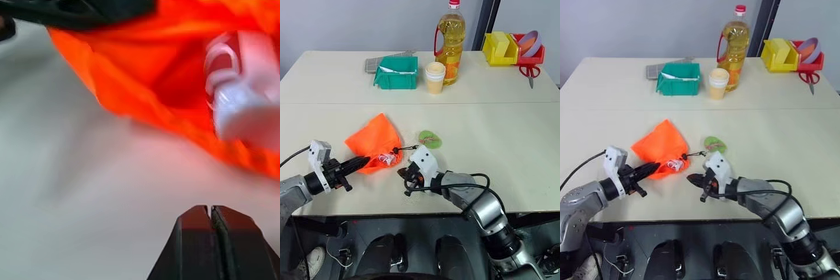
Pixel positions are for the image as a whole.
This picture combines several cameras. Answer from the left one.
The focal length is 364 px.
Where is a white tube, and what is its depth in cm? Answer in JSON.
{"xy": [253, 96], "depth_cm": 11.3}
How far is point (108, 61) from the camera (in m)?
0.133
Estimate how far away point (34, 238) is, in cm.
14.7
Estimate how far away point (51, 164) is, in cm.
16.8
